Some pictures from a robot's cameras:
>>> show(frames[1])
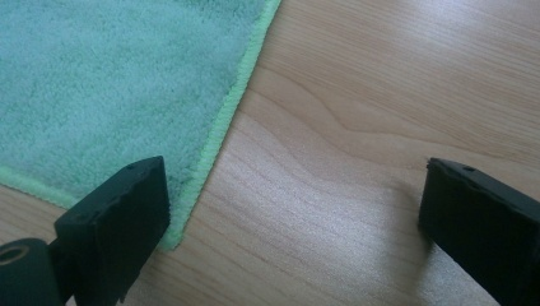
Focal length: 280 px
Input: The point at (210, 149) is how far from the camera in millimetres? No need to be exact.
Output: It's about 109 mm away.
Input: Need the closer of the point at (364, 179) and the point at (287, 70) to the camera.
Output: The point at (364, 179) is the nearer one.
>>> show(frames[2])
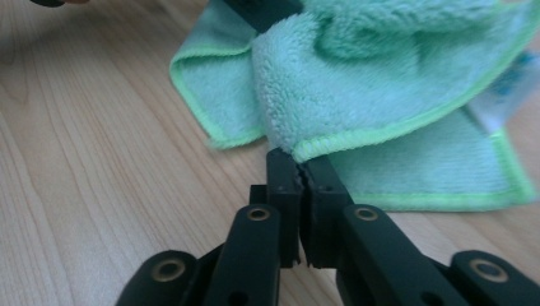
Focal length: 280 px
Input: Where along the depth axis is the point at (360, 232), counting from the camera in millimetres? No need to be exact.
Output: Maybe 62 mm.
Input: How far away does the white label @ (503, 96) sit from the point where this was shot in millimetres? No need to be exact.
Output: Roughly 109 mm.
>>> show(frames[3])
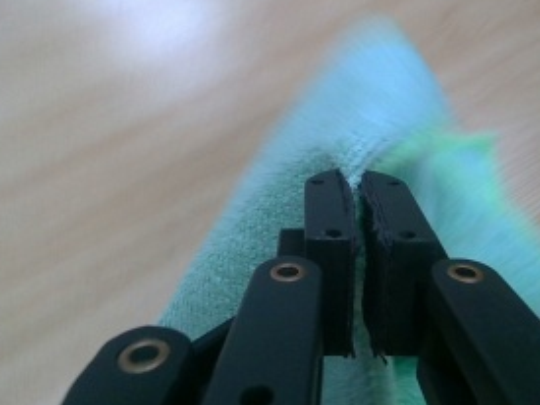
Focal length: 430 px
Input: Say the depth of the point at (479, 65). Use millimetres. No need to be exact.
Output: Around 228 mm.
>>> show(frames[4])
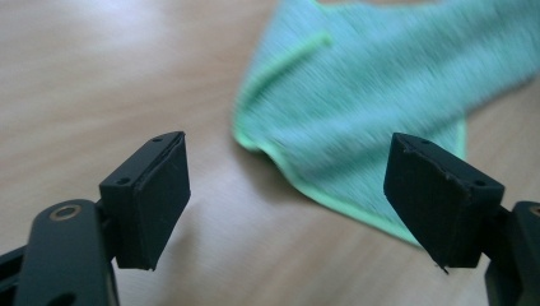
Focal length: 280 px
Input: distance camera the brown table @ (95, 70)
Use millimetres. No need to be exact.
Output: 153 mm, roughly.
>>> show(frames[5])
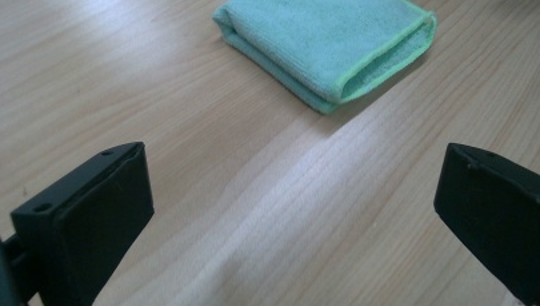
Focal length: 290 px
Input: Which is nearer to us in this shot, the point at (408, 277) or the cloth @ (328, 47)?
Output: That's the point at (408, 277).
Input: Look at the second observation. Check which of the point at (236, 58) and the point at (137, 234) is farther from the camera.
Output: The point at (236, 58) is more distant.
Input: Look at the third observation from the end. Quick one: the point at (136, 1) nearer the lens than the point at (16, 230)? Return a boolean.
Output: False
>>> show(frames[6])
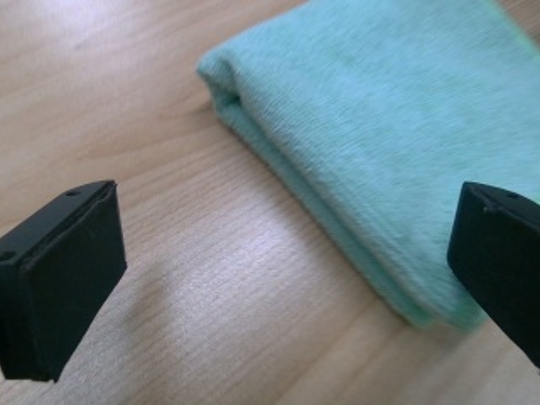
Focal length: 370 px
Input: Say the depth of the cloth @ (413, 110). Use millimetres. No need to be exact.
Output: The cloth @ (413, 110) sits about 126 mm away.
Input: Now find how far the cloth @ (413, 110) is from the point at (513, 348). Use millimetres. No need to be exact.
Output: They're about 82 mm apart.
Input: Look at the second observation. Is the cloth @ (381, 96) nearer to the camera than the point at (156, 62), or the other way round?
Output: The cloth @ (381, 96) is closer to the camera.
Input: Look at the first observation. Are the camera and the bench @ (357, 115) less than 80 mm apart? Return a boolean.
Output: False
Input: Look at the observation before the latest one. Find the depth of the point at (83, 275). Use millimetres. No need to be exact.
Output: I'd estimate 61 mm.
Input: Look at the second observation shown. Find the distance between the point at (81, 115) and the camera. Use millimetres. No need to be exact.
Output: Somewhere near 152 mm.
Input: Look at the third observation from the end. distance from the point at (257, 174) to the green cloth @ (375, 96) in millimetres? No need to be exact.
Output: About 85 mm, straight-line.
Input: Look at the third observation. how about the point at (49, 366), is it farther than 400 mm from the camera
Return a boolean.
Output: False
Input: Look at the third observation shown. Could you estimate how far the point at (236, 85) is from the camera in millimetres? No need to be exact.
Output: Around 229 mm.
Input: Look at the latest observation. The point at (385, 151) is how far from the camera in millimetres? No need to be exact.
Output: It's about 117 mm away.
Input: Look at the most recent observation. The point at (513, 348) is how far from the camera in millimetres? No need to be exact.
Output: I'd estimate 115 mm.
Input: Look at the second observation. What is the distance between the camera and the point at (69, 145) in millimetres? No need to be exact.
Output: Maybe 144 mm.
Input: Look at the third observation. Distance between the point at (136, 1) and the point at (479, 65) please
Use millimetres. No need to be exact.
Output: I'd say 202 mm.
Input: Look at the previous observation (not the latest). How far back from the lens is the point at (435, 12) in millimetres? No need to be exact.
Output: It's about 238 mm away.
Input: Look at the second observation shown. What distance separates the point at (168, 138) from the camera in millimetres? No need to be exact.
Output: Around 140 mm.
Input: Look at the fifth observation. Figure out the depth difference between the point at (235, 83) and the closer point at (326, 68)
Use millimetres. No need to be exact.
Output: by 29 mm
